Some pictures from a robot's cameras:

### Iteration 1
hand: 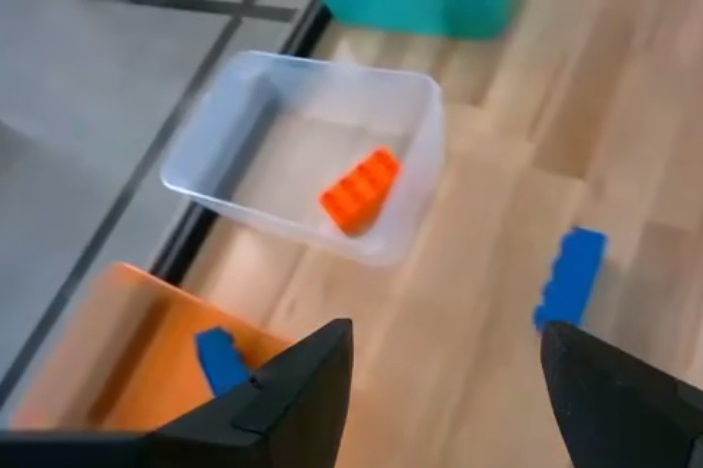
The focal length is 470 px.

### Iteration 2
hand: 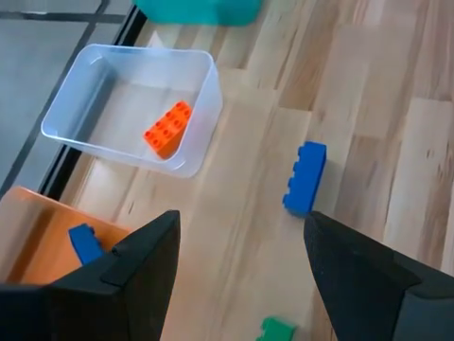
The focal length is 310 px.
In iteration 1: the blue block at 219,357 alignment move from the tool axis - 6 inches left, 4 inches down
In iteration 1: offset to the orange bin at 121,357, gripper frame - 9 inches left, 5 inches down, 8 inches forward
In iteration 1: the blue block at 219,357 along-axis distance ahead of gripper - 7 inches
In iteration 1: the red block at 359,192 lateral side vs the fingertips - left
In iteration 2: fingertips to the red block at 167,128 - 10 inches
